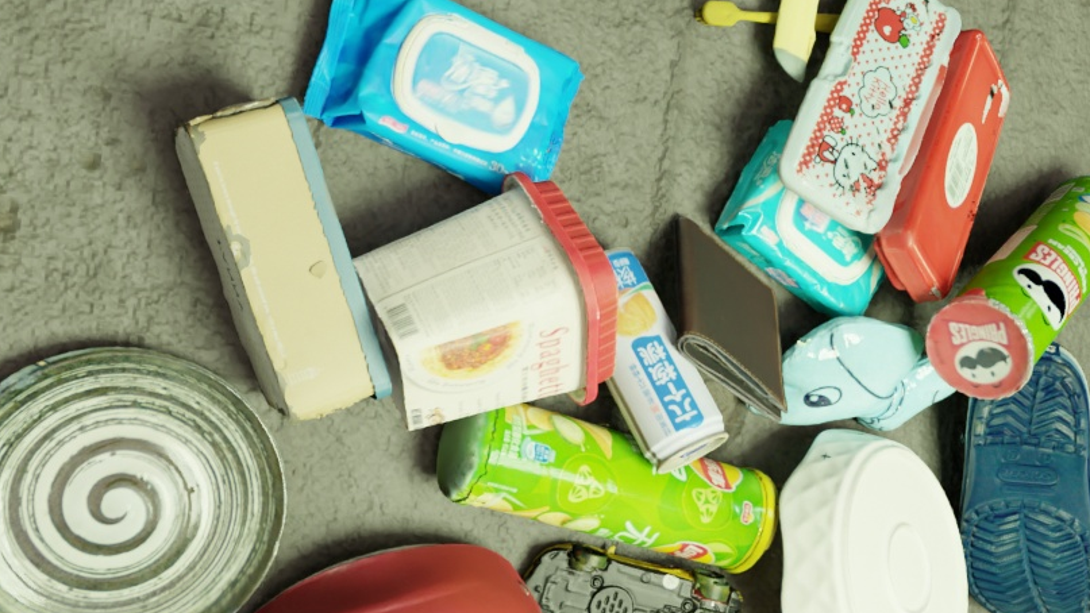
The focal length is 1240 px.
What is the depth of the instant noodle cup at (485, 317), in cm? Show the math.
Edges: (386, 336), (609, 263)
True size across the view ≈ 13.3 cm
Apparent size = √((609 − 386)² + (336 − 263)²) = 235 px
Distance = focal length × true size / apparent size = 1240 × 13.3 / 235 = 70.2 cm
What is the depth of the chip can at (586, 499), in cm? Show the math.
Edges: (440, 441), (775, 527)
True size across the view ≈ 21.9 cm
Apparent size = √((775 − 440)² + (527 − 441)²) = 346 px
Distance = focal length × true size / apparent size = 1240 × 21.9 / 346 = 78.5 cm
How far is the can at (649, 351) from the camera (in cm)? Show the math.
Edges: (606, 251), (713, 450)
True size across the view ≈ 13.9 cm
Apparent size = √((713 − 606)² + (450 − 251)²) = 226 px
Distance = focal length × true size / apparent size = 1240 × 13.9 / 226 = 76.3 cm
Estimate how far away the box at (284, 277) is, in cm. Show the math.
Edges: (232, 105), (333, 412)
True size across the view ≈ 17.6 cm
Apparent size = √((333 − 232)² + (412 − 105)²) = 323 px
Distance = focal length × true size / apparent size = 1240 × 17.6 / 323 = 67.6 cm
